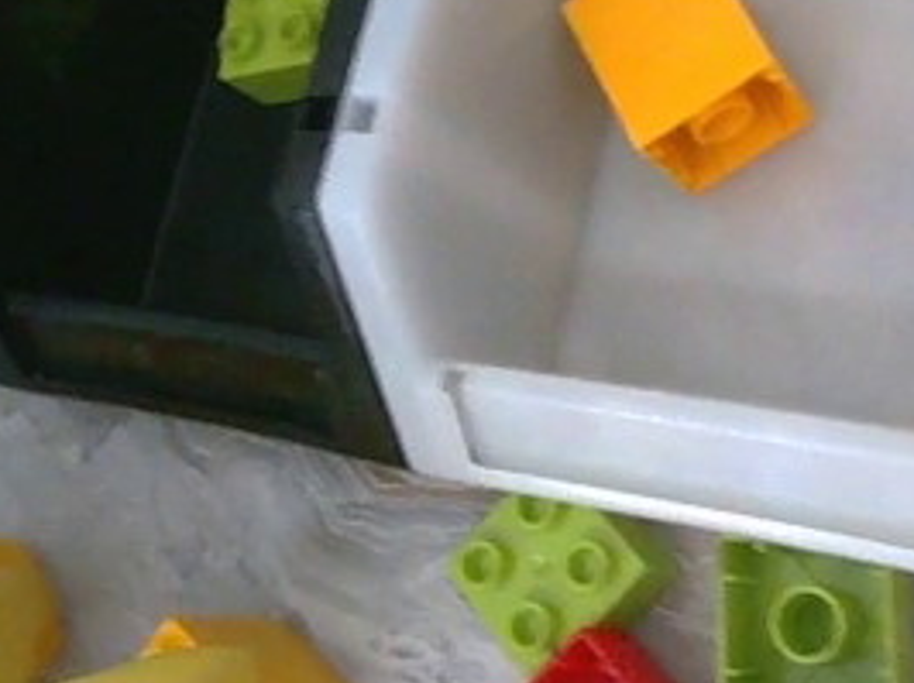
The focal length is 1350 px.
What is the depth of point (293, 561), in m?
0.303
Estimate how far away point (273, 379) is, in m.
0.271
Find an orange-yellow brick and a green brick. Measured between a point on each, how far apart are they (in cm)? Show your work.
Orange-yellow brick: at (692, 77), depth ~ 26.0 cm
Green brick: at (812, 626), depth ~ 23.7 cm
Offset across the image ~ 10.1 cm
Depth offset = 26.0 - 23.7 = 2.3 cm
Total distance = sqrt(offset across the image**2 + depth offset**2) = sqrt(10.1**2 + 2.3**2) = 10.4 cm
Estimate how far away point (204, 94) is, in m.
0.352
